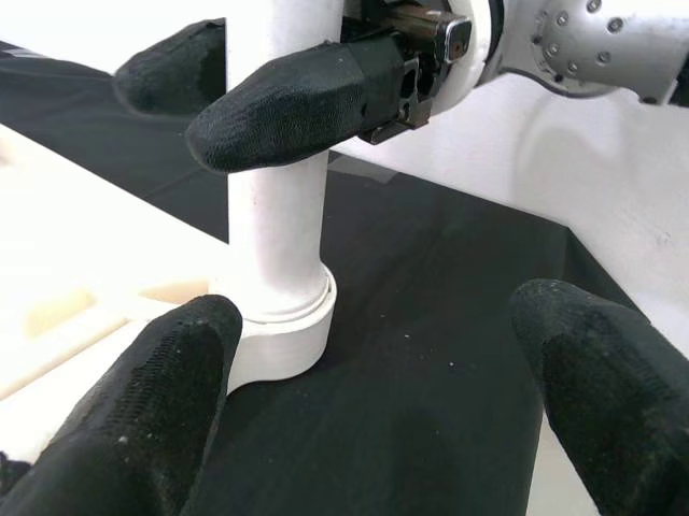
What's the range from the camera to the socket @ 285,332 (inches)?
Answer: ~9.1 in
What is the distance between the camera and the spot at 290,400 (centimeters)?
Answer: ~25.5 cm
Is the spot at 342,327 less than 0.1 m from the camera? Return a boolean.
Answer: false
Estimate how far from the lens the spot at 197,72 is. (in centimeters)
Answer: ~14.4 cm
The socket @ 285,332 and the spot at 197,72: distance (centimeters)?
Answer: ~13.4 cm
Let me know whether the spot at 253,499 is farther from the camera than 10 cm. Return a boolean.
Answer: true
